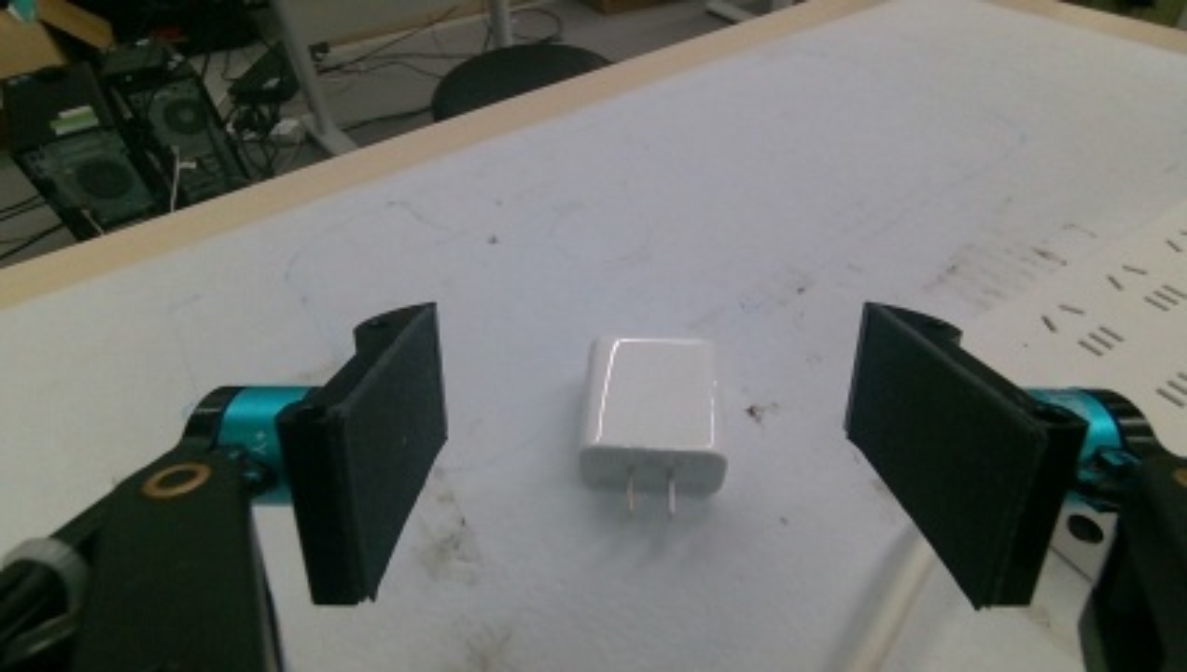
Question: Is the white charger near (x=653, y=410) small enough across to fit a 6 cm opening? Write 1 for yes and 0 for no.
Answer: 1

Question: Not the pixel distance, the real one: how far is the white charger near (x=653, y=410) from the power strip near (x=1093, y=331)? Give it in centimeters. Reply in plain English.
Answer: The 3D distance between the white charger near (x=653, y=410) and the power strip near (x=1093, y=331) comes to 16.1 cm.

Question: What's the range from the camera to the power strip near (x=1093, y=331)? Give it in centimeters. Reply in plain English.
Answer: The power strip near (x=1093, y=331) has a depth from the camera of 21.4 cm.

